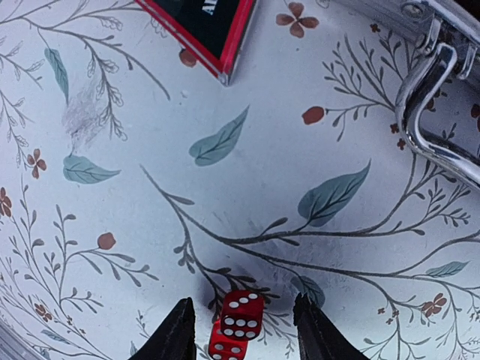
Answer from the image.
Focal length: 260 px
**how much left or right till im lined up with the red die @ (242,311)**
0.1 cm left

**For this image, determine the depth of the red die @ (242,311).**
8.8 cm

